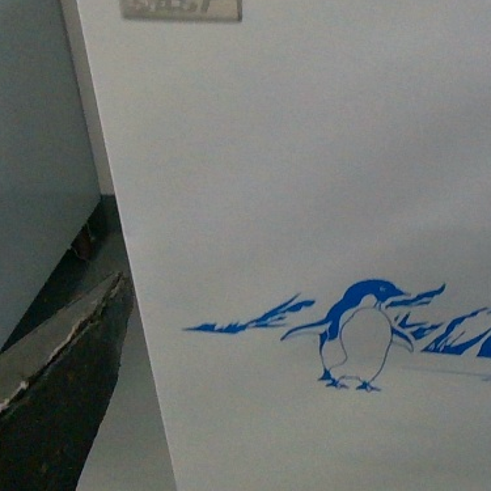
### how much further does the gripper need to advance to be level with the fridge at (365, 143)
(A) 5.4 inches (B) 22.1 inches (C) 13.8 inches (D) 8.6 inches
D

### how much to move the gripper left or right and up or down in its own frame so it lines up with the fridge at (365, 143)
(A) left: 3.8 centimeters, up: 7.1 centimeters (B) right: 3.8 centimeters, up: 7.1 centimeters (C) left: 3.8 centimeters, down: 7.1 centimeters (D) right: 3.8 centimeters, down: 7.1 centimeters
D

